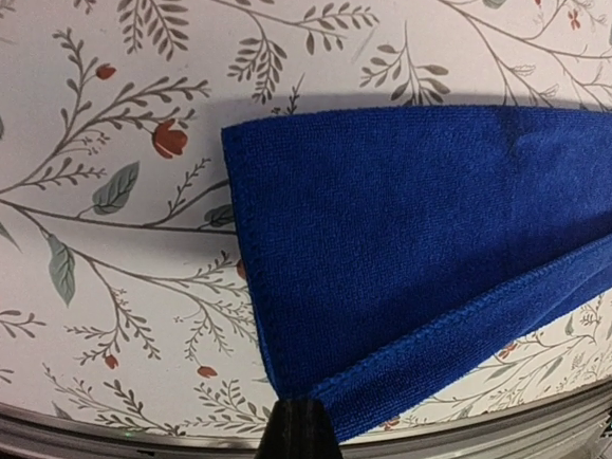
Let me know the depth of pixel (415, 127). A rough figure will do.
The camera is 13 centimetres from pixel (415, 127).

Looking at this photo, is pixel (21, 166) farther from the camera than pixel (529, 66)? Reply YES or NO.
NO

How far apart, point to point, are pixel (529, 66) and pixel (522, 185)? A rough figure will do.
About 6 centimetres apart.

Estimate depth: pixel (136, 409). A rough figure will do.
Somewhere near 15 centimetres.

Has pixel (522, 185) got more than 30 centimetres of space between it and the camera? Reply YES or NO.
NO

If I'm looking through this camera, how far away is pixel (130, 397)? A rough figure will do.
The depth is 15 centimetres.

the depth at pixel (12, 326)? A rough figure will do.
It's about 12 centimetres away.

